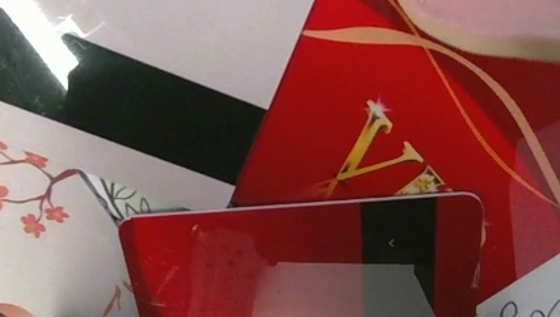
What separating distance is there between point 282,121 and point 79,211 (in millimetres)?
34

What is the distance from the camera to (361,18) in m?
0.07

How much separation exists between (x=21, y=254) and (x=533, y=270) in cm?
8.0

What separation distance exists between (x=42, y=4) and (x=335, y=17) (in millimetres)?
37

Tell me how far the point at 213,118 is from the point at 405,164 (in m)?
0.03

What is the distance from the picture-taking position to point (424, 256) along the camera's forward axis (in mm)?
85

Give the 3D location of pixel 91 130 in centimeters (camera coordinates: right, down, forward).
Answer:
(-2.7, -0.4, 7.9)

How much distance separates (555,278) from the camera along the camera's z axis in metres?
0.09

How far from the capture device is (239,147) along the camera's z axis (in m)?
0.08

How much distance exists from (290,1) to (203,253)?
40mm

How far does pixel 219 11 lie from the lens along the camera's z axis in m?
0.07

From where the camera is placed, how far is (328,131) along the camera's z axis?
0.256ft

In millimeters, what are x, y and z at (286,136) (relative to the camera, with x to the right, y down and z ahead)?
(1, -3, 78)

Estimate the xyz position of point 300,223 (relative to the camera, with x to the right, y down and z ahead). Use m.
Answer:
(0.003, 0.010, 0.083)

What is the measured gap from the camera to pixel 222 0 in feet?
0.23

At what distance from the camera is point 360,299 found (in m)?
0.09

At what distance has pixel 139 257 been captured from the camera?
8.7cm
